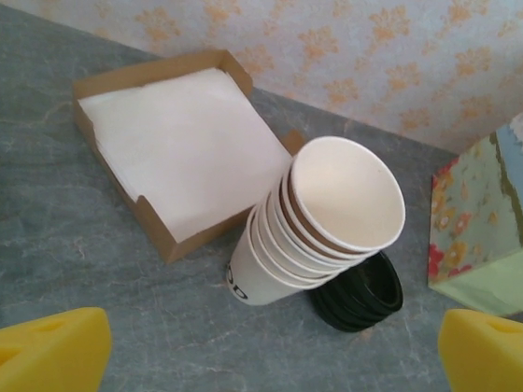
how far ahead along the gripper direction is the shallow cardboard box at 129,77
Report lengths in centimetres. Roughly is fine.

36 cm

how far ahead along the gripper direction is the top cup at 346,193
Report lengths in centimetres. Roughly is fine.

18 cm

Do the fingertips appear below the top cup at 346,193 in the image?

yes

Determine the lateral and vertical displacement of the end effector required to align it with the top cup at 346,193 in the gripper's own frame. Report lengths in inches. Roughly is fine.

2 in right, 2 in down

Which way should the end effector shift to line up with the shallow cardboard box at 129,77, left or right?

left

